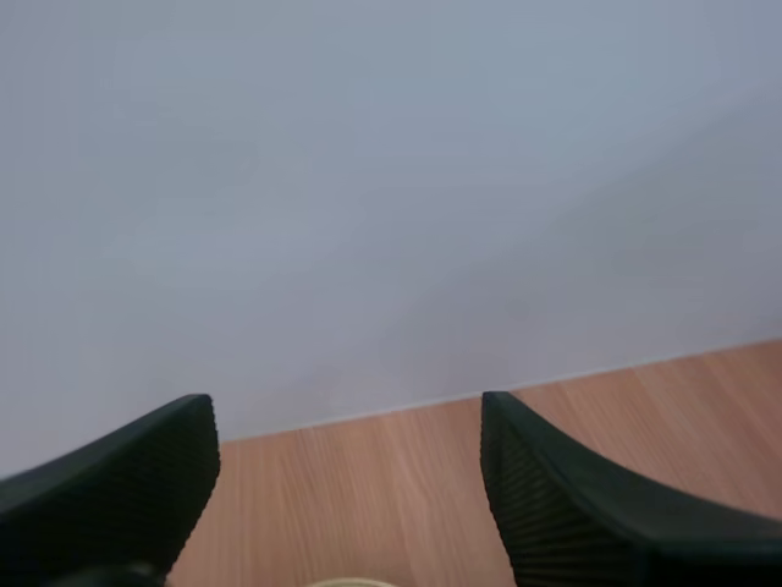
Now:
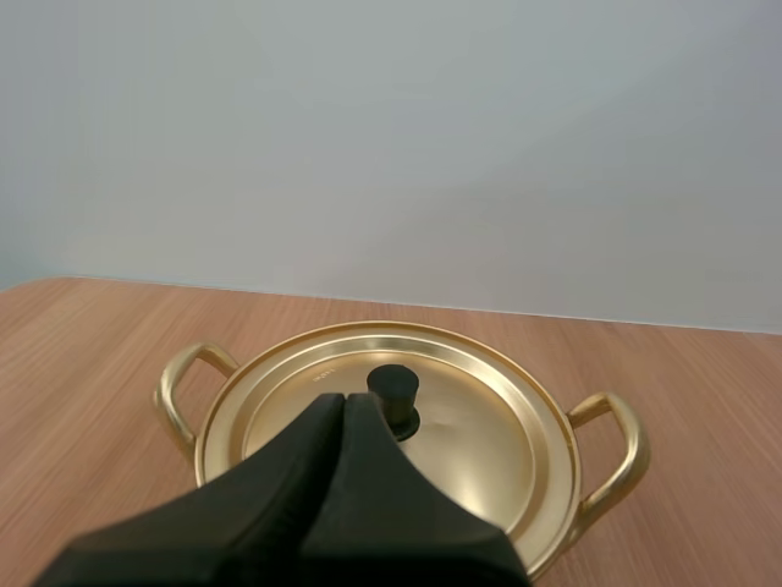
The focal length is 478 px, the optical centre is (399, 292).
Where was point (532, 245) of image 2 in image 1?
[435, 363]
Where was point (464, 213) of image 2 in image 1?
[361, 359]
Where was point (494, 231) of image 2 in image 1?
[395, 363]
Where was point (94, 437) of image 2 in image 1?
out of view
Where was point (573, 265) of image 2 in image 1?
[478, 365]
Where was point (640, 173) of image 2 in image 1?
[538, 296]
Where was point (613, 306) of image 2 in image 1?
[519, 379]
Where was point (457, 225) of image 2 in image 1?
[356, 368]
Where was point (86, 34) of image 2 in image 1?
out of view
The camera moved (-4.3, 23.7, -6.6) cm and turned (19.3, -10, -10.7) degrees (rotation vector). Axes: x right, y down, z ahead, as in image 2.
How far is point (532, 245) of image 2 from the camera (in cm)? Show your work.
Match in image 1: (435, 363)
Lens distortion: small
Corrected for the turn = (435, 363) rotated by (-19.3, 10, 10.7) degrees = (498, 563)
Disparity in y = 563 − 245 = 318 px
Pixels from centre = 563 − 292 = 271 px
Depth = (focal length × move down − pixels from centre × move ahead) / disparity = (478 × 23.7 − 271 × (-6.6)) / 318 = (11328.6 − (-1788.6)) / 318 = 13117.2 / 318 = 41.2 cm
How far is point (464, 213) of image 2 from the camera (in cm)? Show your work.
Match in image 1: (361, 359)
Lens distortion: small
Corrected for the turn = (361, 359) rotated by (-19.3, 10, 10.7) degrees = (416, 536)
Disparity in y = 536 − 213 = 323 px
Pixels from centre = 536 − 292 = 244 px
Depth = (focal length × move down − pixels from centre × move ahead) / disparity = (478 × 23.7 − 244 × (-6.6)) / 323 = (11328.6 − (-1610.4)) / 323 = 12939 / 323 = 40.1 cm
